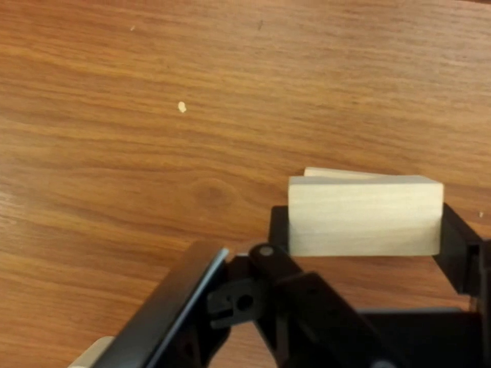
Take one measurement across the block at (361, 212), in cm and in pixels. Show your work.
Physical span ~ 6.1 cm
Endpoints: (288, 212), (442, 212)
Span in pixels = 442 - 288 = 154 px
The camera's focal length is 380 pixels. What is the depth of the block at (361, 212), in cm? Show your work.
Distance from the camera = focal length * physical span / span in pixels = 380 * 6.1 / 154 = 15.1 cm
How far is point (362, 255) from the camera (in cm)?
15.5
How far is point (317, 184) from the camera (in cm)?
15.3
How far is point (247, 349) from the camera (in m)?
0.22
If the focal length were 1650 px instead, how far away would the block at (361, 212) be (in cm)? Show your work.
Distance from the camera = focal length * physical span / span in pixels = 1650 * 6.1 / 154 = 65.4 cm
